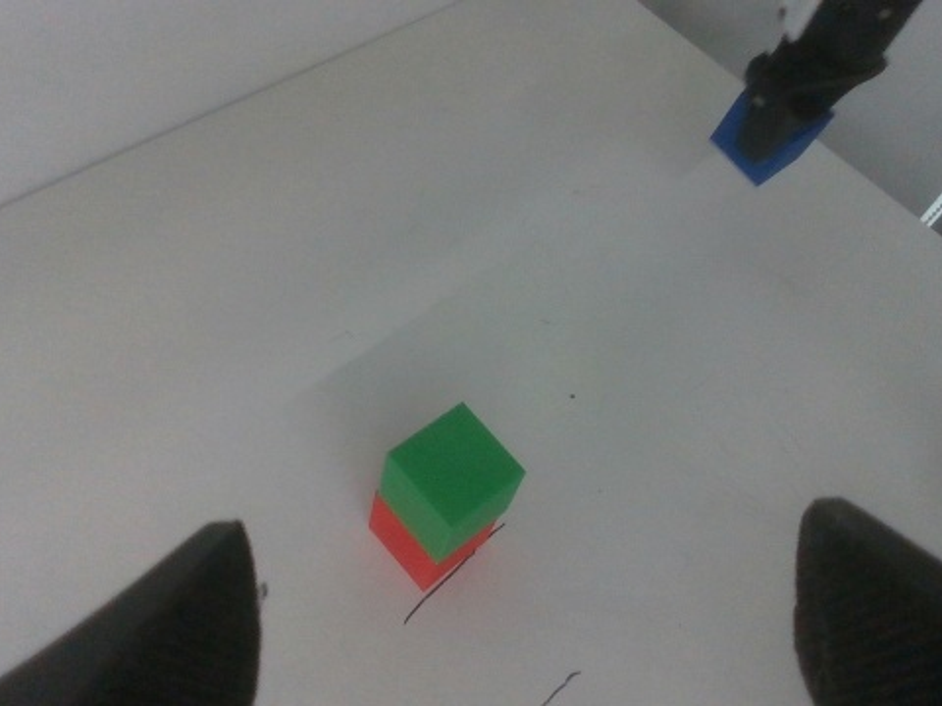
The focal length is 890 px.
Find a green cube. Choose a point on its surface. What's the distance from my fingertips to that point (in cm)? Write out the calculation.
Where the fingertips would meet: pixel (540, 570), depth ≈ 11.9 cm
Green cube: pixel (452, 477), depth ≈ 43.7 cm
Forward = object depth - fingertip depth = 43.7 - 11.9 = 31.8 cm
Right of the fingertips ≈ -3.3 cm
Down from the fingertips ≈ 3.1 cm
Straight-line distance = √(forward² + right² + down²) = √(31.8² + (-3.3)² + 3.1²) = 32.1 cm
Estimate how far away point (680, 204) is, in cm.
71.9
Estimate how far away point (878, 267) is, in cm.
71.5
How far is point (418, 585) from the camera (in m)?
0.507
